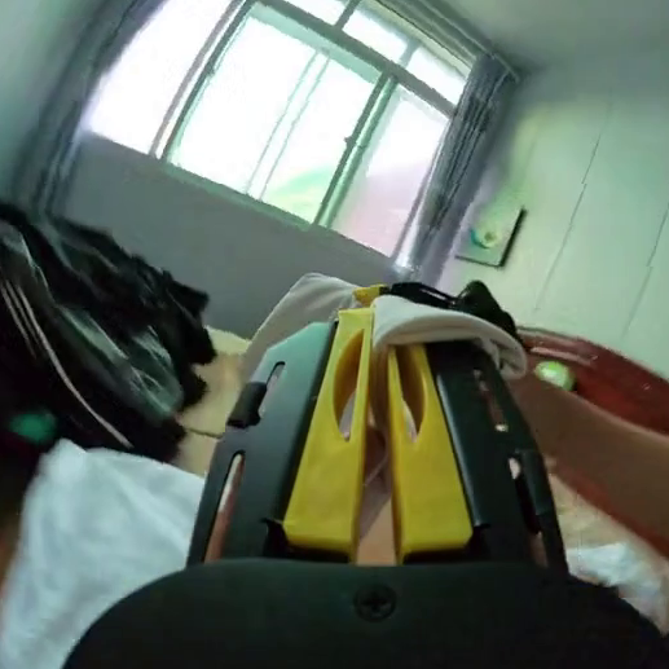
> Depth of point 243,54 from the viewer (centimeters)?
213.2
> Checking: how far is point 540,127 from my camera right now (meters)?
2.327
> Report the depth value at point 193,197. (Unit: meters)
2.274
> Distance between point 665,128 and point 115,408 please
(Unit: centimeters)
285.6
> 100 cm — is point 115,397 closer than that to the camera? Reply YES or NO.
YES.
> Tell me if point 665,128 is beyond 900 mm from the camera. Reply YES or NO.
YES.
